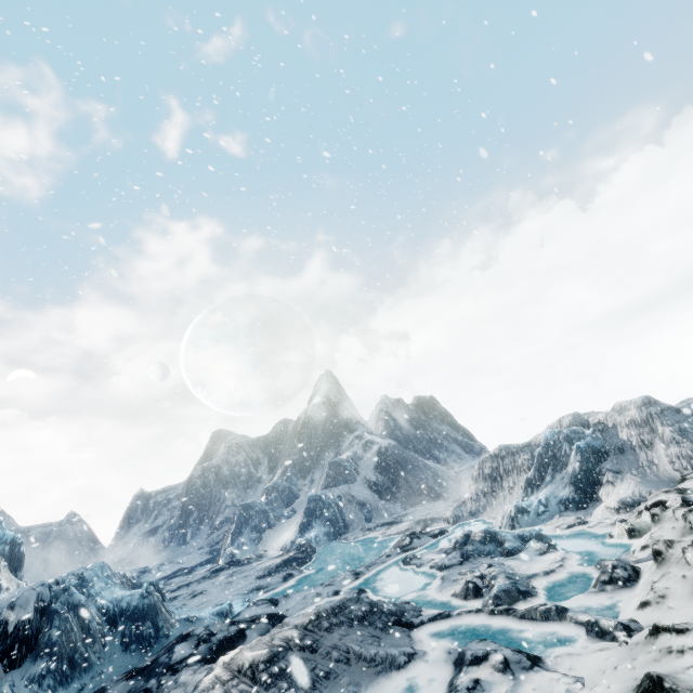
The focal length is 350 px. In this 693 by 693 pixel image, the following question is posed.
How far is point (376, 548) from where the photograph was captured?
104 feet

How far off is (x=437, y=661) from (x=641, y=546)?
930cm

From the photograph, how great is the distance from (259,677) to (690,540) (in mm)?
14073

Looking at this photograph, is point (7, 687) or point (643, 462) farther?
point (643, 462)

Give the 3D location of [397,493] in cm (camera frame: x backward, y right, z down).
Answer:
(-5153, 765, 2182)

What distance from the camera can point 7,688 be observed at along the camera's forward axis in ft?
46.6

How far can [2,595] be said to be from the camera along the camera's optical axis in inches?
1017

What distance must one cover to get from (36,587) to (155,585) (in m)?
7.50

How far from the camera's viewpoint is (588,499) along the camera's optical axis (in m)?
22.5

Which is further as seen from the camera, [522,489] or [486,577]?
[522,489]

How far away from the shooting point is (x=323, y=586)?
70.3 ft

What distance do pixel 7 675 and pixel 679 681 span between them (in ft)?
77.3

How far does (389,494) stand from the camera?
51312mm

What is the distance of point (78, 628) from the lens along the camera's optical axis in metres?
17.0

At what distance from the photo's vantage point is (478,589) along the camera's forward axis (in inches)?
553

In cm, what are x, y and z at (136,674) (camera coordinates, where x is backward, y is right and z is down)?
(-1510, -913, 1428)

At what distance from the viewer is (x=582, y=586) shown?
13.0 m

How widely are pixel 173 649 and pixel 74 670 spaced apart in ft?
14.8

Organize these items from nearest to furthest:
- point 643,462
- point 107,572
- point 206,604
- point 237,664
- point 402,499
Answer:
point 237,664
point 107,572
point 643,462
point 206,604
point 402,499

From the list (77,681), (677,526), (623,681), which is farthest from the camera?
(77,681)

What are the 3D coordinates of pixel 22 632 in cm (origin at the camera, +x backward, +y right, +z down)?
(-1578, -1477, 1304)

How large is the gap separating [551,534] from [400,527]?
62.3 feet

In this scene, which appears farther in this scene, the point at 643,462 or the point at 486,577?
the point at 643,462
